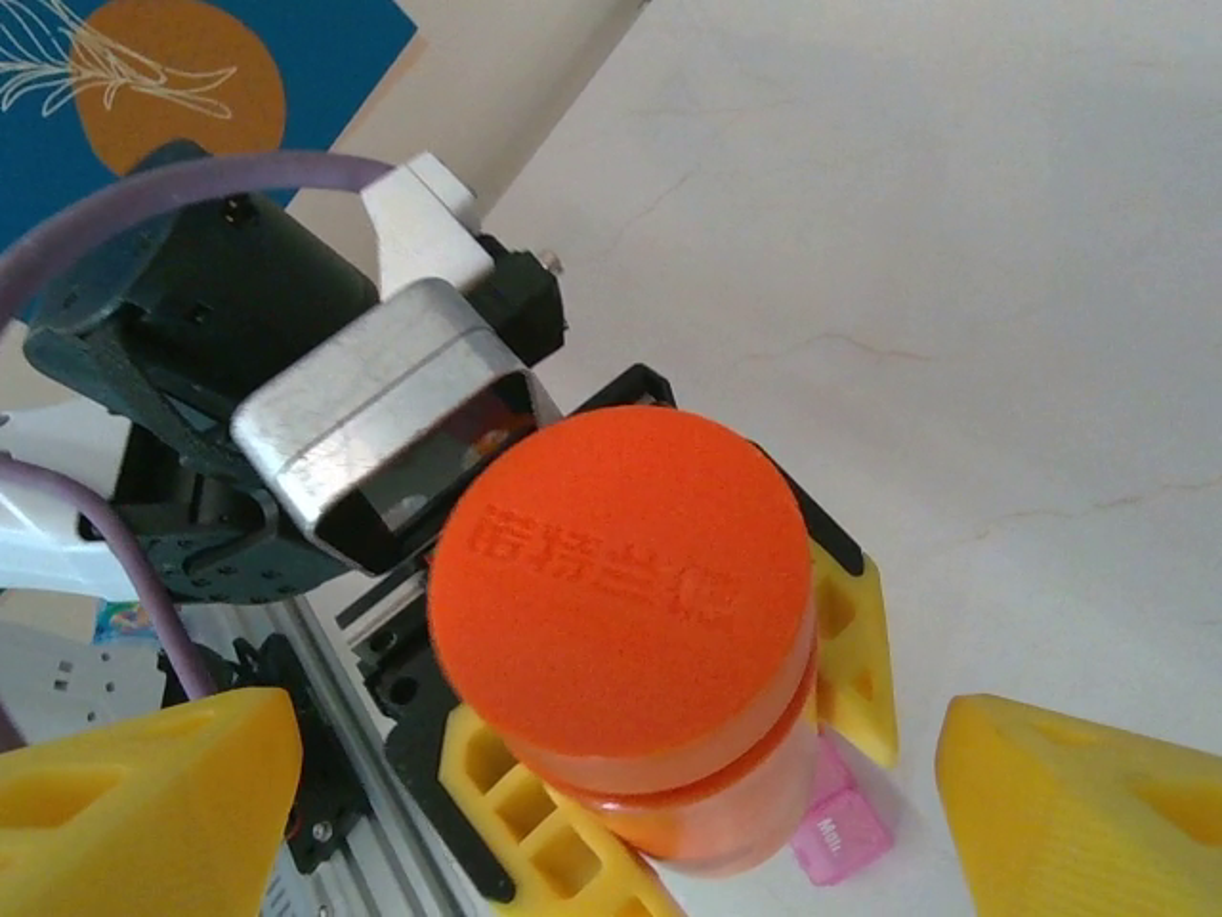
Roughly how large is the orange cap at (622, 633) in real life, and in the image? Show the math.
Physical size ≈ 4.6 cm
Endpoints: (622, 407), (622, 791)
Size in pixels = 791 - 407 = 384 px
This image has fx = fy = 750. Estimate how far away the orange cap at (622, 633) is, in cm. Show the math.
Distance from the camera = focal length · physical size / size in pixels = 750 · 4.6 / 384 = 9.0 cm
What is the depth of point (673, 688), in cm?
7.9
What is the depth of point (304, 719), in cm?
57.2
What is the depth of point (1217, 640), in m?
0.308
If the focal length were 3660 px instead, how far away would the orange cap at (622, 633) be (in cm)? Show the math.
Distance from the camera = focal length · physical size / size in pixels = 3660 · 4.6 / 384 = 43.8 cm
